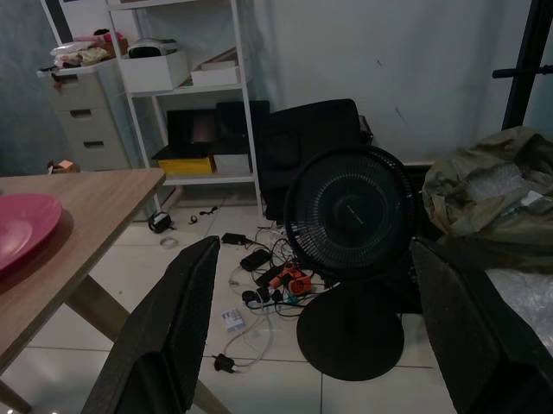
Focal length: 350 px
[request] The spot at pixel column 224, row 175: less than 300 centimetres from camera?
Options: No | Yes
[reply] Yes
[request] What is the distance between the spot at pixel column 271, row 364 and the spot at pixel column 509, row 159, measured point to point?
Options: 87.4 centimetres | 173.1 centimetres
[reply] 87.4 centimetres
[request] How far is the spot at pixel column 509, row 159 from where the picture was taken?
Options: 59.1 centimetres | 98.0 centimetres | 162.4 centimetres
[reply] 98.0 centimetres
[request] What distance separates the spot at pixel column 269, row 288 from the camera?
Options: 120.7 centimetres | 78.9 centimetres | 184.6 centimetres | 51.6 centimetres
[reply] 120.7 centimetres
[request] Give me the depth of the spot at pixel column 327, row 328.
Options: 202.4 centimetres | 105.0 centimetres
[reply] 105.0 centimetres
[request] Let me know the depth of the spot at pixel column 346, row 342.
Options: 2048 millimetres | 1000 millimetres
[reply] 1000 millimetres
